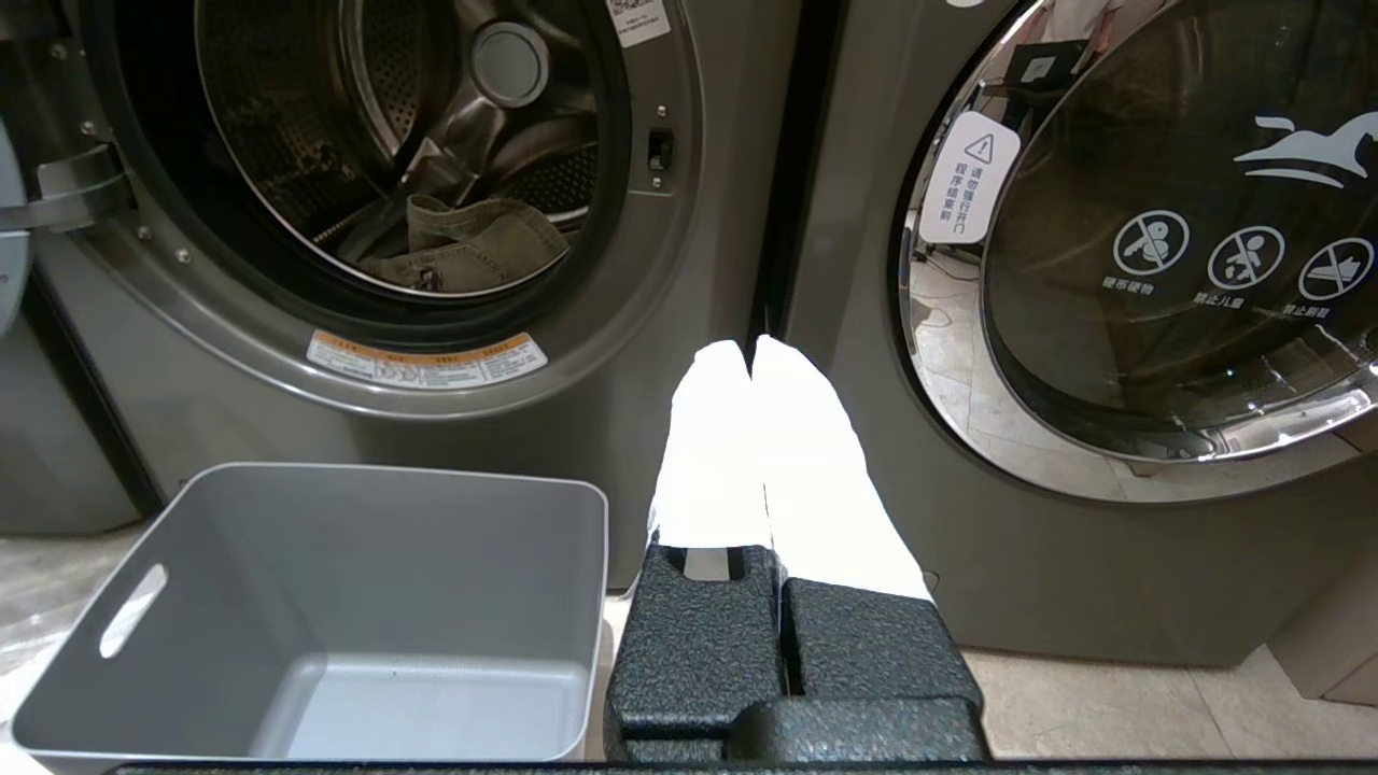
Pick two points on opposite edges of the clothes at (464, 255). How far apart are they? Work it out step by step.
Actual size ≈ 9.9 cm
Edges: (463, 292), (467, 206)
Size in the image = √((467 − 463)² + (292 − 206)²) = 86 px
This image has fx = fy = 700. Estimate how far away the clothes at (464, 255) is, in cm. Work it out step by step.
Distance = focal length × actual size / size in the image = 700 × 9.9 / 86 = 80.6 cm
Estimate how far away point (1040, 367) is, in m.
0.65
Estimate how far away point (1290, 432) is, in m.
0.65
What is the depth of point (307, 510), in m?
0.68
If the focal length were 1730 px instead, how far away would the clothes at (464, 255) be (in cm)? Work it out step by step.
Distance = focal length × actual size / size in the image = 1730 × 9.9 / 86 = 199.2 cm
